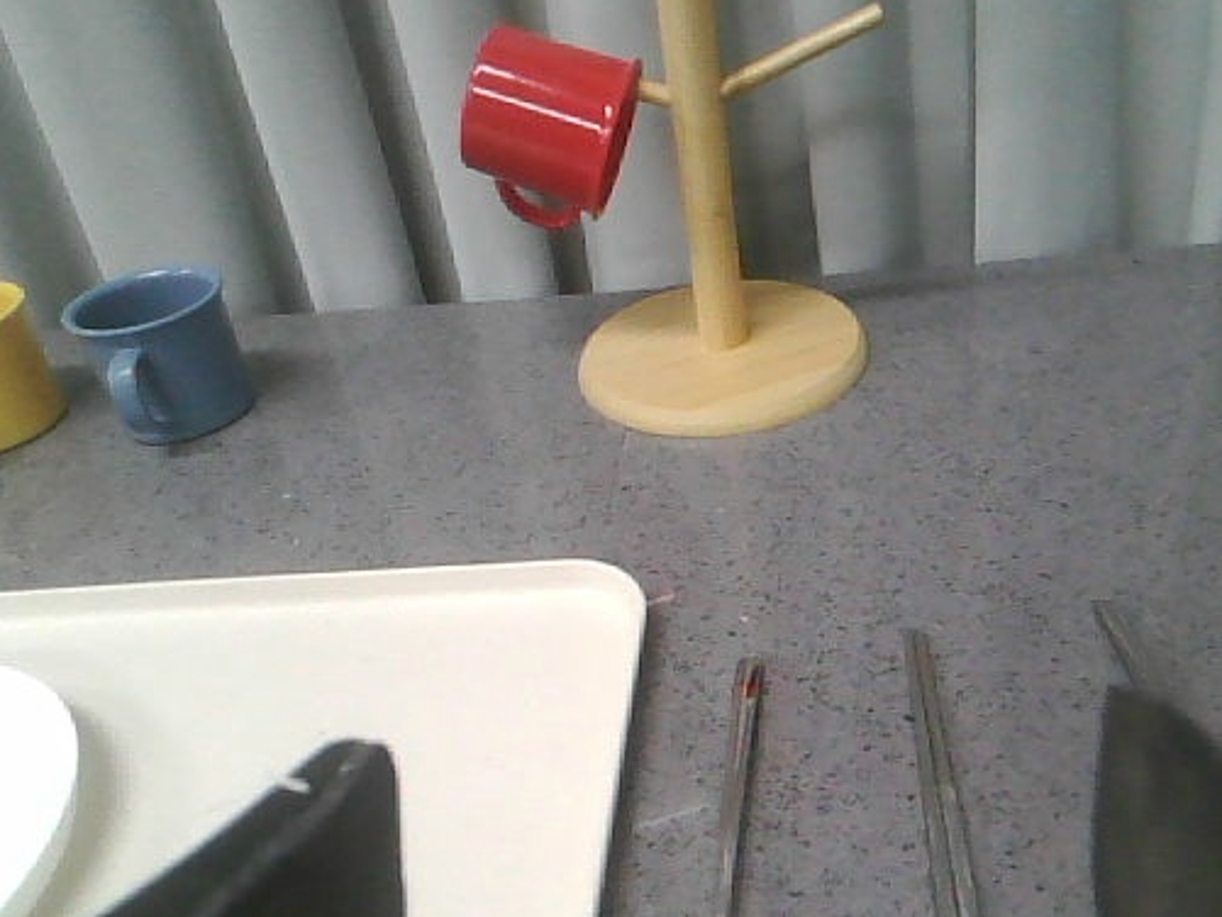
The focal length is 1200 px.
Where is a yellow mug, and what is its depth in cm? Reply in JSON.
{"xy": [10, 393], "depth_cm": 61.5}
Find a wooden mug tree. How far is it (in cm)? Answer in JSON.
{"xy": [720, 357], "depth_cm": 60.5}
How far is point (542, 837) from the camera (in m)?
0.379
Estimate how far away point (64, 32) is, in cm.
64.6
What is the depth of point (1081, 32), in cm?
62.5
